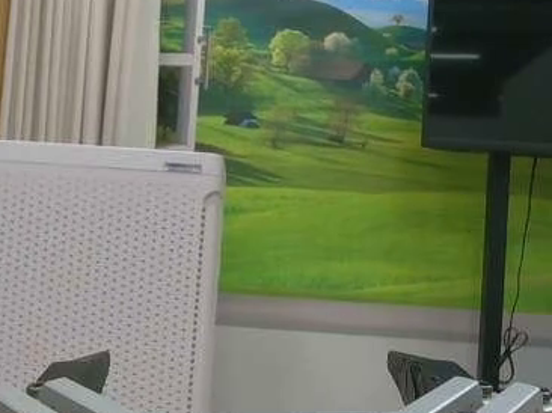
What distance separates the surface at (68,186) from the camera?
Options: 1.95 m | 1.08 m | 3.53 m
1.08 m
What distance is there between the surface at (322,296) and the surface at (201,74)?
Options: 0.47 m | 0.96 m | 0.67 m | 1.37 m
0.67 m
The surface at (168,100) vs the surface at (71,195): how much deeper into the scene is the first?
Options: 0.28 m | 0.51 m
0.51 m
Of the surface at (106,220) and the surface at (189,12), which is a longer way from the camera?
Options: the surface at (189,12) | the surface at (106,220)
the surface at (189,12)
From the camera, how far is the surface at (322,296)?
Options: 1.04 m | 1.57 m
1.57 m
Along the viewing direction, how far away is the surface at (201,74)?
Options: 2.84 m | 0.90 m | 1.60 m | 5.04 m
1.60 m
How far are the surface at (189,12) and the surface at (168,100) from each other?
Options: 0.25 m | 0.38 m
0.25 m
